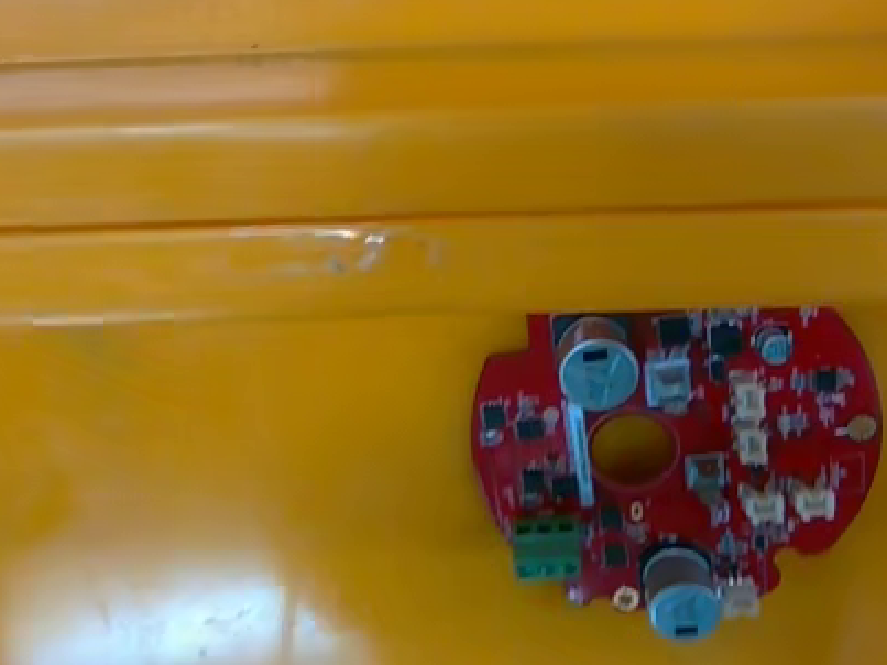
> If I poke the red circuit board near (822, 415) on its right side, will it slide toward the centre of the photo?
yes
> In the picture, is moving to the red circuit board near (822, 415) from the centre a move towards or away from the right edge?
towards
